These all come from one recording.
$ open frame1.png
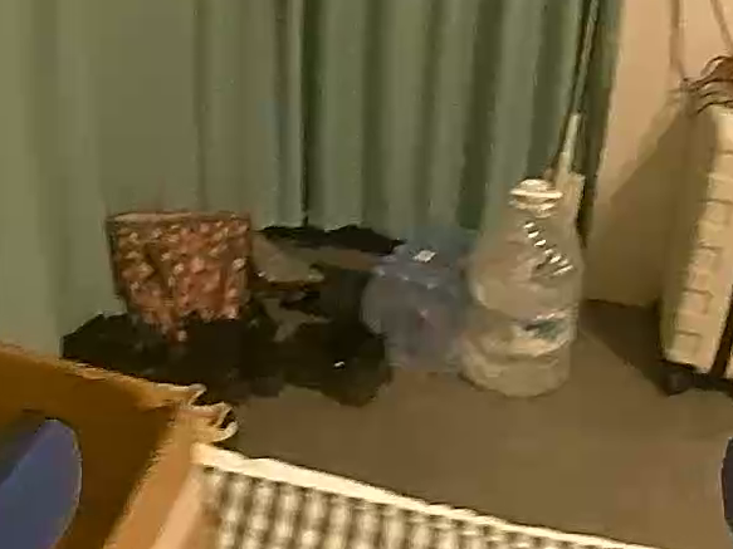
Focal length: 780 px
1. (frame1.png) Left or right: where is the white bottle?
right
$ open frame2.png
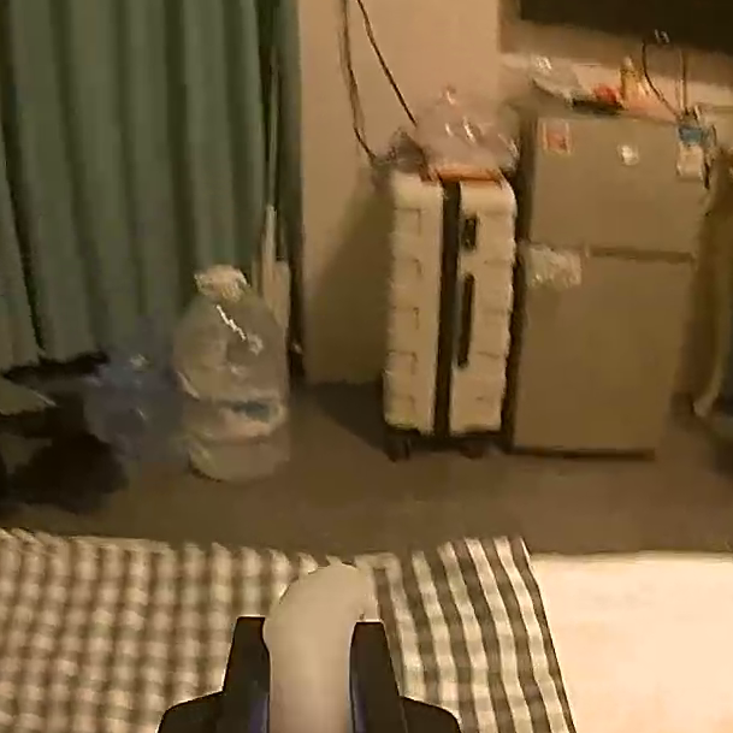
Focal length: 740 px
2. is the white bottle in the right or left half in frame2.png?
left
